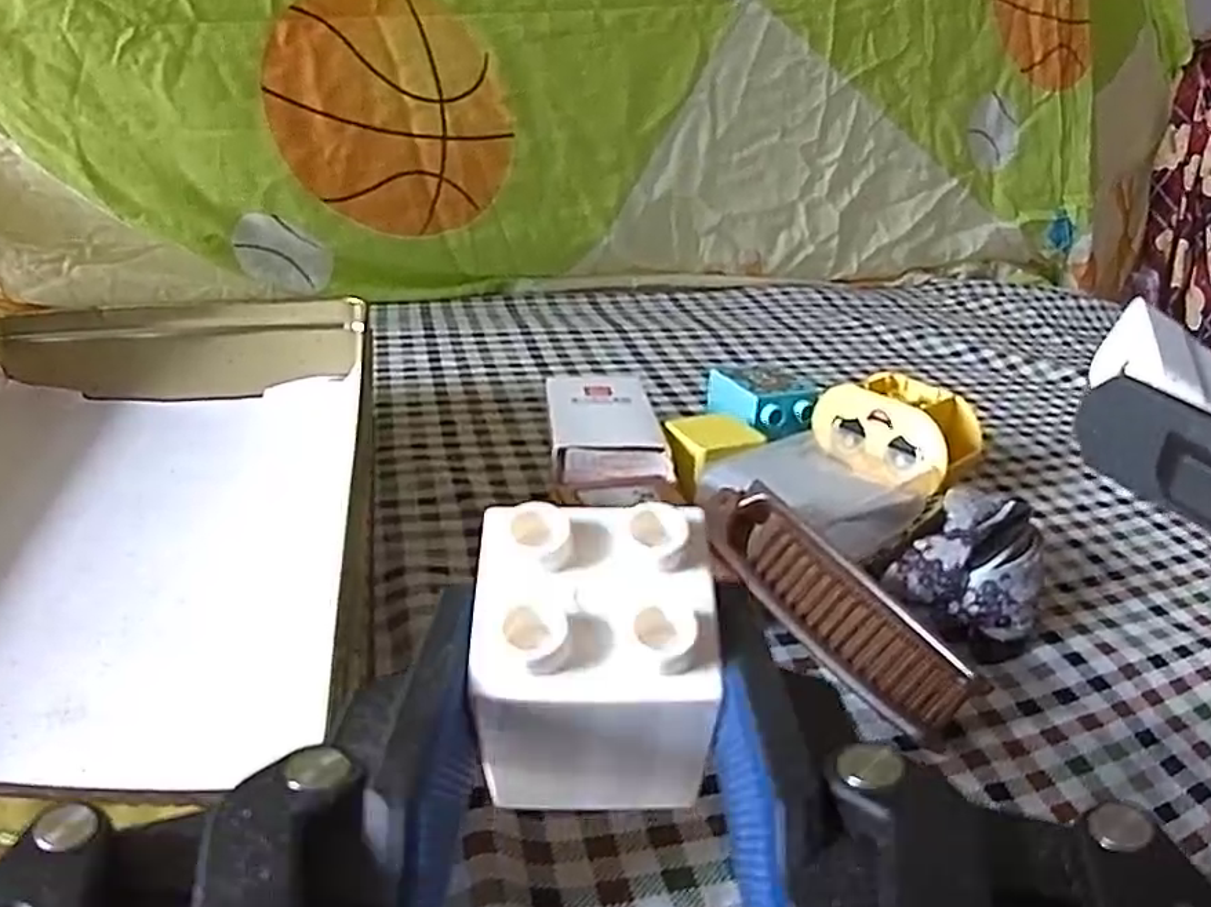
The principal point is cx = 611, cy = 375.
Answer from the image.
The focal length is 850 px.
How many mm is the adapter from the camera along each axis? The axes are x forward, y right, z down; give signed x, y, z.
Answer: (138, 116, -8)
